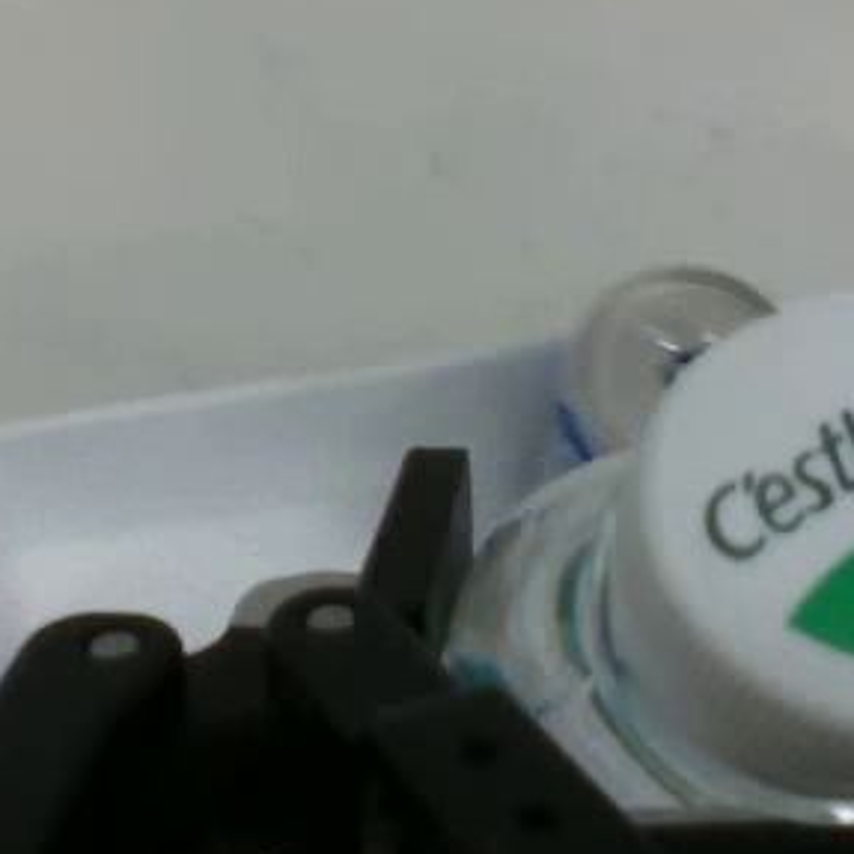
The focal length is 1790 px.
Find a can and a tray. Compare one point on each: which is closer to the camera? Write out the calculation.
Can: at (656, 319), depth: about 38.3 cm
Tray: at (171, 504), depth: about 48.4 cm
Depths: 38.3 < 48.4
Closer: can
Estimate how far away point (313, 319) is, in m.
0.530
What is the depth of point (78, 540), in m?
0.494
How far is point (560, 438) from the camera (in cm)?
38.8
